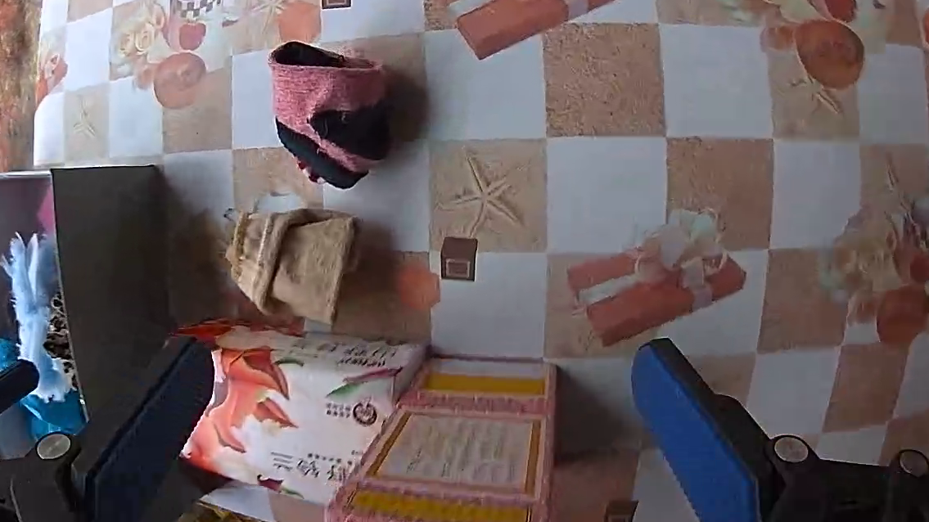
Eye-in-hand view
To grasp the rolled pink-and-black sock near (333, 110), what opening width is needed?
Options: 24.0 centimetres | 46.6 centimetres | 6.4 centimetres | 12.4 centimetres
6.4 centimetres
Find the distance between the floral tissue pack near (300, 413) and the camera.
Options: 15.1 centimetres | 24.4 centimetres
24.4 centimetres
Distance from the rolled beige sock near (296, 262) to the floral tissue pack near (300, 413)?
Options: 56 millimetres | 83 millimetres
83 millimetres
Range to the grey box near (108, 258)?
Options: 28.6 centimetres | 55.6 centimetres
28.6 centimetres
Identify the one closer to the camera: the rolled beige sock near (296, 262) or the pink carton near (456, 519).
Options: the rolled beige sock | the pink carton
the pink carton
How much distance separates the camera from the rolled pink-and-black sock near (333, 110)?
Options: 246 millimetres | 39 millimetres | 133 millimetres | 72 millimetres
246 millimetres
